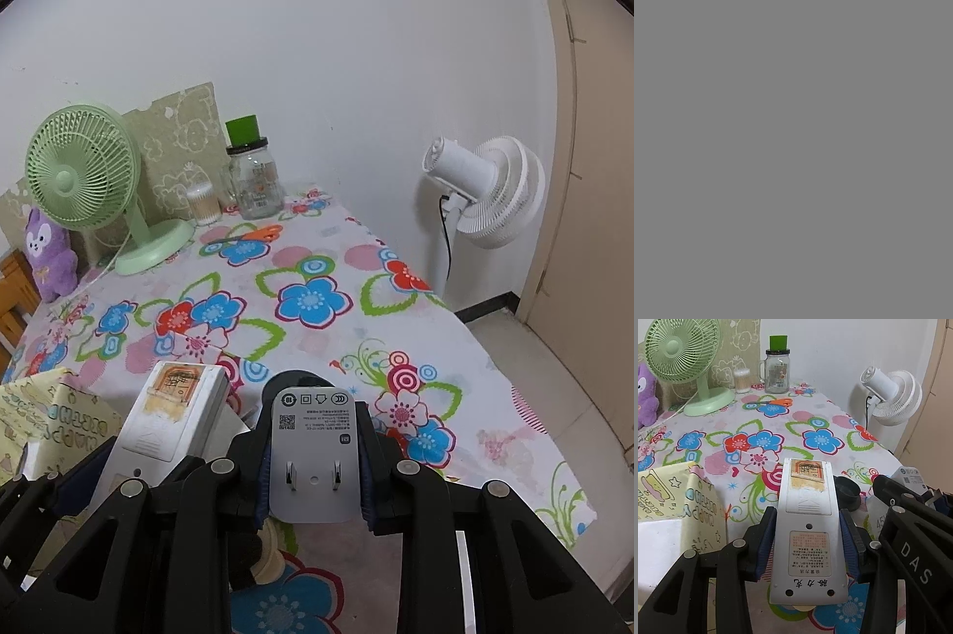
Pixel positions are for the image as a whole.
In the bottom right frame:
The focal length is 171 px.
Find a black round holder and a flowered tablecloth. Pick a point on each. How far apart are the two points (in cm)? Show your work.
Black round holder: at (847, 491), depth ≈ 22.5 cm
Flowered tablecloth: at (776, 429), depth ≈ 35.0 cm
Difference in the image plane ≈ 16.3 cm
Depth difference = 35.0 - 22.5 = 12.5 cm
Straight-line distance = √(difference in the image plane² + depth difference²) = √(16.3² + 12.5²) = 20.5 cm
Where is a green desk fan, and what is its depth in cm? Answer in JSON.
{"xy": [683, 349], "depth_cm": 22.6}
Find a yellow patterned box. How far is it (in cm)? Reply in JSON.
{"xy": [665, 496], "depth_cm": 14.7}
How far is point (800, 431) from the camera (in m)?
0.35
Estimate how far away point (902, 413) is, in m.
0.58
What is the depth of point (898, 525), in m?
0.06
